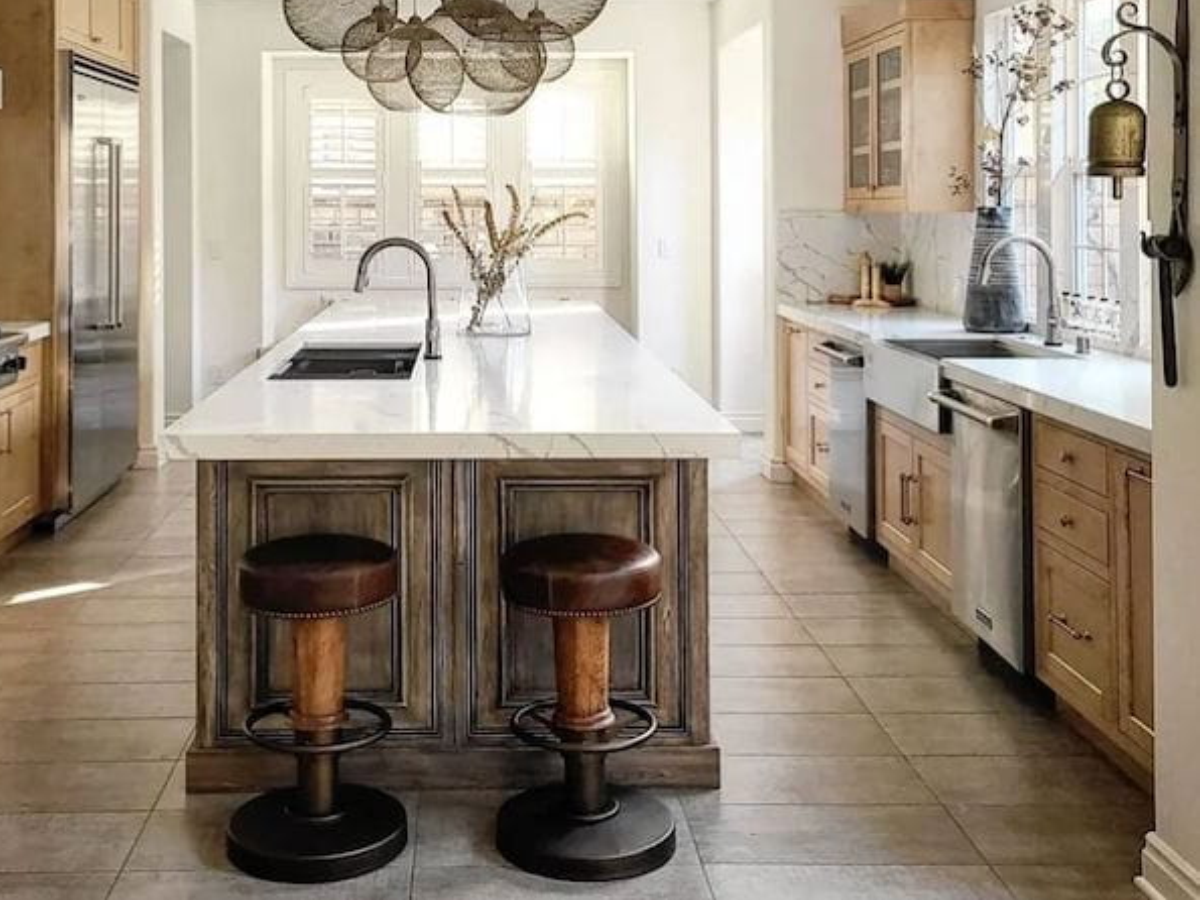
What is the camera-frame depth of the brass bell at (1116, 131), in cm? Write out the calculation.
Opposite edges: (1119, 79), (1116, 198)
True size parallel to the image plane ≈ 25.1 cm
Size in the image = √((1119 - 1116)² + (198 - 79)²) = 119 px
Focal length ≈ 1480 px
Distance from the camera = focal length · true size / size in the image = 1480 · 25.1 / 119 = 312.2 cm
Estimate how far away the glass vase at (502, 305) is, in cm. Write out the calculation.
Opposite edges: (459, 303), (530, 303)
True size parallel to the image plane ≈ 26.1 cm
Size in the image = 530 - 459 = 71 px
Distance from the camera = focal length · true size / size in the image = 1480 · 26.1 / 71 = 544.1 cm
